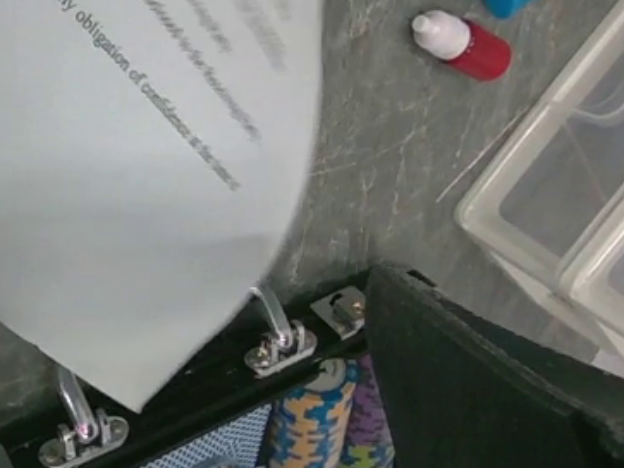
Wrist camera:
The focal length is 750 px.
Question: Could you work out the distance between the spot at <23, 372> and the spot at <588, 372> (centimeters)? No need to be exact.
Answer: Just about 23 cm.

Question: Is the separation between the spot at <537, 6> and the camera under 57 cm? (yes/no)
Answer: Yes.

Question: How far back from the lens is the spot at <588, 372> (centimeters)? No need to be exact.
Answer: 10 cm or so.

